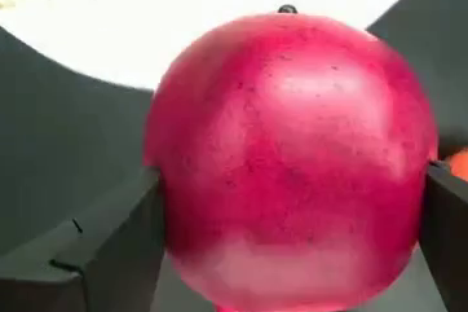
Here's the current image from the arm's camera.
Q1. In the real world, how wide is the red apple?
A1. 6.3 cm.

